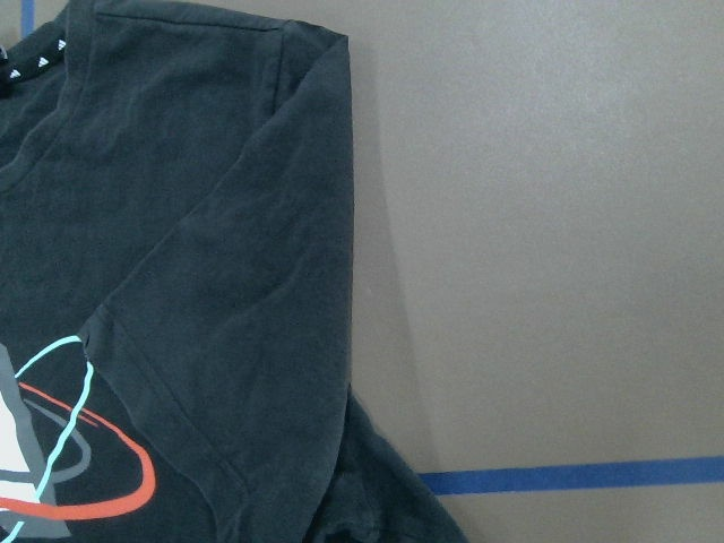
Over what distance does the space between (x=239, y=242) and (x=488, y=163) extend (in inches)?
5.08

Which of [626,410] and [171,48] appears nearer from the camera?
[626,410]

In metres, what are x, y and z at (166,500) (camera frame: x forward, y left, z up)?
(0.260, 0.098, -0.115)

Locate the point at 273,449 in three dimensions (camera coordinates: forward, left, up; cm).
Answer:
(24.3, 4.2, -8.4)

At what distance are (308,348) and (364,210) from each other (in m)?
0.07

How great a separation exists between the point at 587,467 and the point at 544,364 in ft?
0.15

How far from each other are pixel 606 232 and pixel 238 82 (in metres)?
0.20

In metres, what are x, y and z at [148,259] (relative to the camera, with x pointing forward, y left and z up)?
(0.281, 0.115, 0.005)

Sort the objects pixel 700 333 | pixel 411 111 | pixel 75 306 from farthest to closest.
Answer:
pixel 75 306 > pixel 411 111 > pixel 700 333

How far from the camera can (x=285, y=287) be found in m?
0.25

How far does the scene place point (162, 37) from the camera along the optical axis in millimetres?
297

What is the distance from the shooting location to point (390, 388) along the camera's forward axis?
0.24m

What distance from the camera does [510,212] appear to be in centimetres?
24.0

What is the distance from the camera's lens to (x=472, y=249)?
0.24 m

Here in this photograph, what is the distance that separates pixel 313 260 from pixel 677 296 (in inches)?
6.25

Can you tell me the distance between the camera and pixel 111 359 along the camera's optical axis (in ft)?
0.91

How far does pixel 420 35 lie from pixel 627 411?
200mm

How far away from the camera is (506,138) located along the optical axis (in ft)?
0.80

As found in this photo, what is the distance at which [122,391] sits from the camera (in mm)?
273

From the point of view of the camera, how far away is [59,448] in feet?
0.92

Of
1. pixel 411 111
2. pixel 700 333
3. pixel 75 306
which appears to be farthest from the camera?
pixel 75 306

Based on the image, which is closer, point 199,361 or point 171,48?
point 199,361
